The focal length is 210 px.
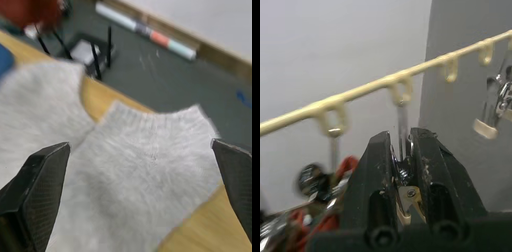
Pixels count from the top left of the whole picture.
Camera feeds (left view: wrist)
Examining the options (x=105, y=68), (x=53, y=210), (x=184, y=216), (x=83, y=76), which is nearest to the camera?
(x=53, y=210)

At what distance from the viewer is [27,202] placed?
0.199 ft

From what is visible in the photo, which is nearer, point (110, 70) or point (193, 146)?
point (193, 146)

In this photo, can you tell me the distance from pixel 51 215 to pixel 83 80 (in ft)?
0.461

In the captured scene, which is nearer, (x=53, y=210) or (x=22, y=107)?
(x=53, y=210)

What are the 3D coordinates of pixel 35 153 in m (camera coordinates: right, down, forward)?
(-0.036, 0.011, 0.082)

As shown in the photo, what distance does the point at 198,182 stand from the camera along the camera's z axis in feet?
0.470

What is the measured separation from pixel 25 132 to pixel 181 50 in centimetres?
97.7

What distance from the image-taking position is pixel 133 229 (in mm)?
136

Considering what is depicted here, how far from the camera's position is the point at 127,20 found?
3.503ft

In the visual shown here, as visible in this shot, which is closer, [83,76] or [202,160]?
[202,160]

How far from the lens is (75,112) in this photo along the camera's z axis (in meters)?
0.178

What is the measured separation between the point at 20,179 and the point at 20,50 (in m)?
0.191

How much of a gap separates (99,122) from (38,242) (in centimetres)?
11.2

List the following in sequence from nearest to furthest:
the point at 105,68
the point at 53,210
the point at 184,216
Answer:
the point at 53,210 → the point at 184,216 → the point at 105,68

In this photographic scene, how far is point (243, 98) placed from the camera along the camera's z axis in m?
0.976

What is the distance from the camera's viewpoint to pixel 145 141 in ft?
0.522

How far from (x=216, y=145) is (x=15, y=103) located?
17.0cm

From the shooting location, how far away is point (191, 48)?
99.0 cm

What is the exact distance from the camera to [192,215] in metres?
0.137

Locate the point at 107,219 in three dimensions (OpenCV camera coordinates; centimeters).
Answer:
(-1.3, 6.2, 13.6)

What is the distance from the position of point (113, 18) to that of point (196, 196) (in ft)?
3.802

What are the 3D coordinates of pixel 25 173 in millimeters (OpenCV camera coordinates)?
(-34, 16, 70)
